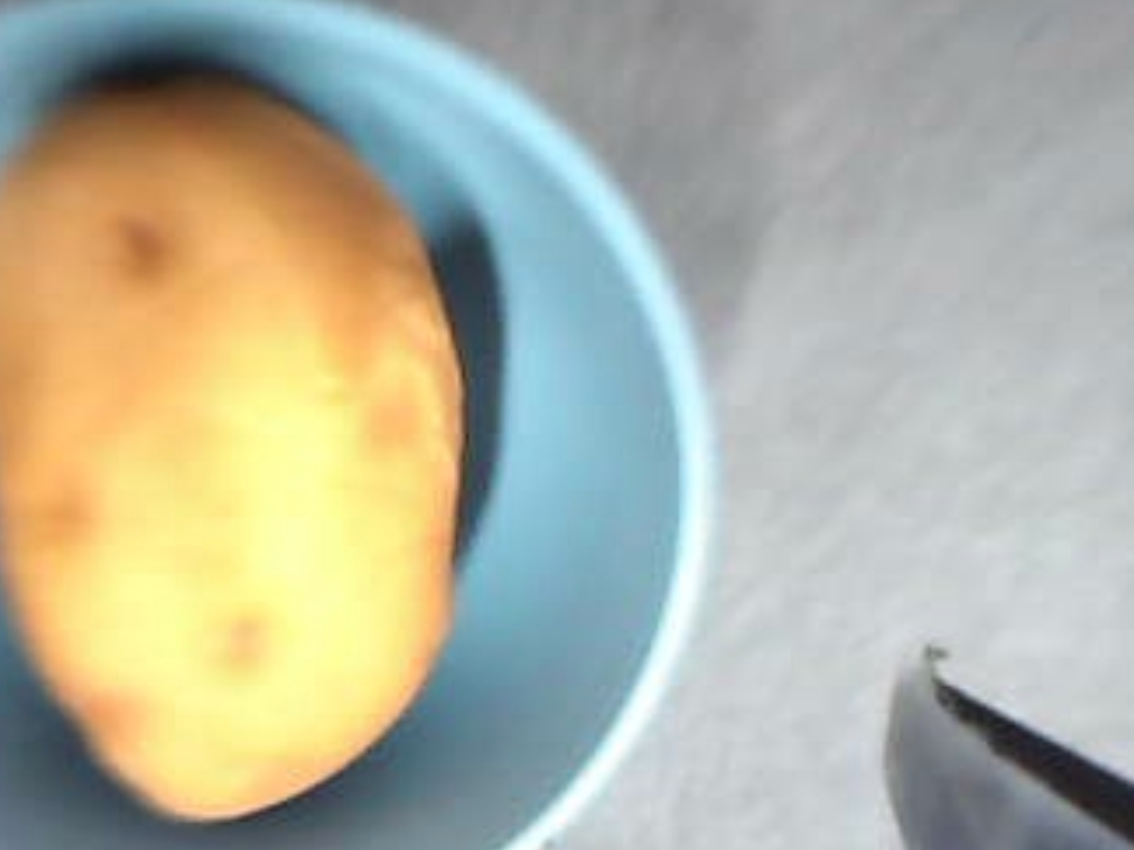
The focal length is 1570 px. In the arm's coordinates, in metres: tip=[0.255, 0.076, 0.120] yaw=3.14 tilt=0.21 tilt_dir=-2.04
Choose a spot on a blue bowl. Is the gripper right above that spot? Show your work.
Blue bowl: pixel (589, 613)
Spot straight below the gripper: (325, 539)
Error right in the picture ≈ 0.037 m
Error up in the picture ≈ -0.015 m
Picture right, in the arm's axes = (cos(yaw), sin(yaw)) = (cos(3.14), sin(3.14)) = (-1.000, 0.002)
Picture up, in the arm's axes = (-sin(yaw), cos(yaw)) = (-0.002, -1.000)
Move = error right × picture right + error up × picture up = 0.037 × (-1.000, 0.002) + (-0.015) × (-0.002, -1.000) = (-0.037, 0.015) m
New position = tip + move = (0.255, 0.076) + (-0.037, 0.015) = (0.218, 0.091) m
Length of the move = √((-0.037)² + 0.015²) = 0.040 m
Lined up (within 0.02 m)? 0.040 ≥ 0.02, so no
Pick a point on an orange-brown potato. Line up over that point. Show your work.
Orange-brown potato: pixel (218, 445)
Spot straight below the gripper: (325, 539)
Error right in the picture ≈ -0.012 m
Error up in the picture ≈ 0.012 m
Picture right, in the arm's axes = (cos(yaw), sin(yaw)) = (cos(3.14), sin(3.14)) = (-1.000, 0.002)
Picture up, in the arm's axes = (-sin(yaw), cos(yaw)) = (-0.002, -1.000)
Move = error right × picture right + error up × picture up = -0.012 × (-1.000, 0.002) + 0.012 × (-0.002, -1.000) = (0.012, -0.012) m
New position = tip + move = (0.255, 0.076) + (0.012, -0.012) = (0.267, 0.064) m
Length of the move = √(0.012² + (-0.012)²) = 0.017 m
Lined up to begin with (within 0.02 m)? 0.017 < 0.02, so yes
